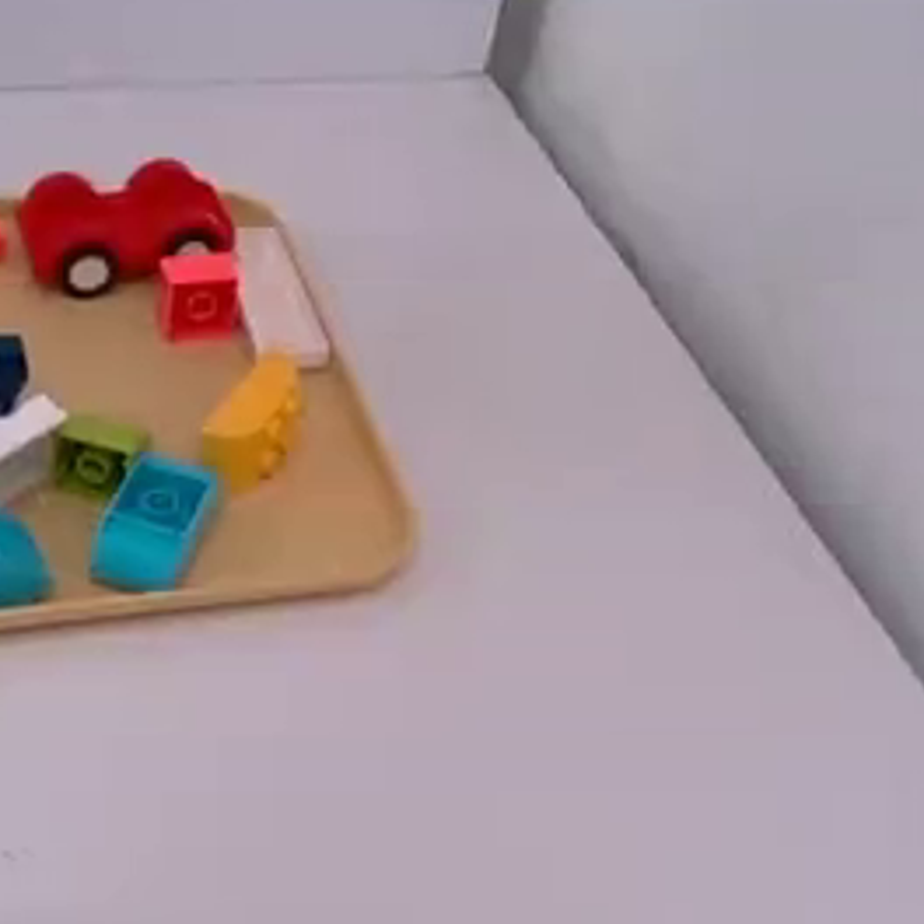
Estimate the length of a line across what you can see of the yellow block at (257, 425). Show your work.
True size ≈ 5.3 cm
Opposite edges: (215, 472), (300, 379)
Size in pixels = √((300 − 215)² + (472 − 379)²) = 126 px
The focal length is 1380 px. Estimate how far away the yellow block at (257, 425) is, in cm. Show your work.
Distance from the camera = focal length × true size / size in pixels = 1380 × 5.3 / 126 = 58.0 cm
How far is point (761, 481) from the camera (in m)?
0.60
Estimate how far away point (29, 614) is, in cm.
48.4
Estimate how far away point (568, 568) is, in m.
0.55
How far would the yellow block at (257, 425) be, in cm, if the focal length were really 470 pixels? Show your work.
Distance from the camera = focal length × true size / size in pixels = 470 × 5.3 / 126 = 19.8 cm
